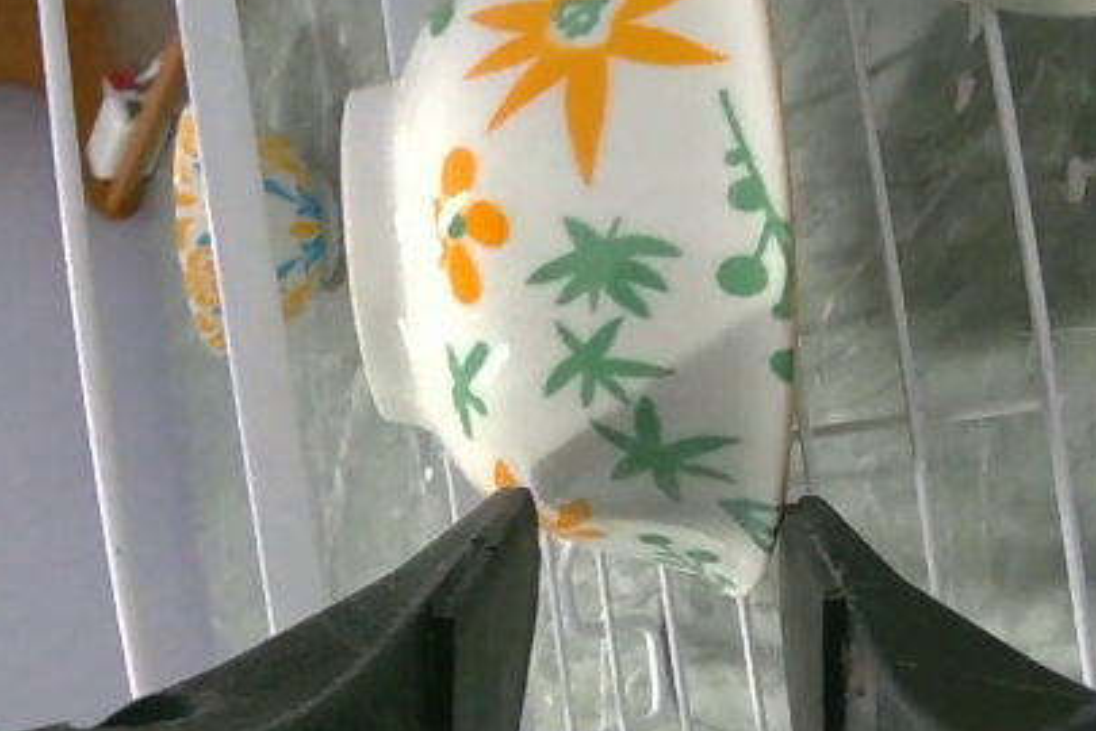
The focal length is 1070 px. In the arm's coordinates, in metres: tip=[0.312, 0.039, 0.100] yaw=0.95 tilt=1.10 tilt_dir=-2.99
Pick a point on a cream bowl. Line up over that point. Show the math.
Cream bowl: at (585, 228)
Going straight down, the gripper lands at: (677, 502)
Gap right in the picture ≈ 0.004 m
Gap up in the picture ≈ 0.039 m
Picture right, in the arm's axes = (cos(yaw), sin(yaw)) = (cos(0.95), sin(0.95)) = (0.582, 0.813)
Picture up, in the arm's axes = (-sin(yaw), cos(yaw)) = (-0.813, 0.582)
Move = gap right × picture right + gap up × picture up = 0.004 × (0.582, 0.813) + 0.039 × (-0.813, 0.582) = (-0.029, 0.026) m
Goal = tip + move = (0.312, 0.039) + (-0.029, 0.026) = (0.283, 0.065) m
Distance to move = √((-0.029)² + 0.026²) = 0.039 m
Already lined up (within 0.02 m)? 0.039 ≥ 0.02, so no
